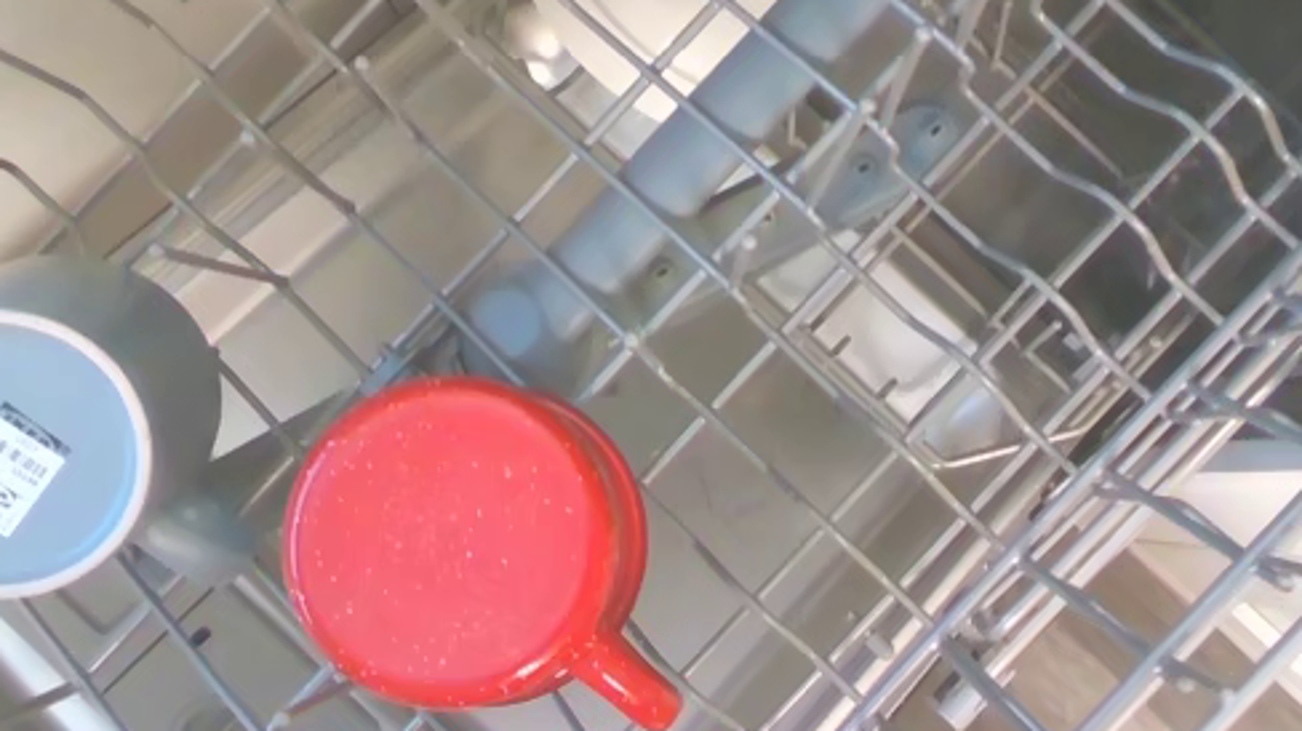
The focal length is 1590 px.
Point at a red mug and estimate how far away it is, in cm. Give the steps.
Position in the image: (468, 545)
Endpoints: (473, 707), (504, 385)
Size in the image = sqrt((504 - 473)^2 + (707 - 385)^2) = 323 px
Actual size ≈ 7.5 cm
Distance from the camera = focal length * actual size / size in the image = 1590 * 7.5 / 323 = 36.9 cm
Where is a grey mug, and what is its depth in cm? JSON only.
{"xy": [17, 425], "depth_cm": 41.1}
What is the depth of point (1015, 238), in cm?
87.0
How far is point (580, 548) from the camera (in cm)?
37.5
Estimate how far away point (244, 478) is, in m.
0.520
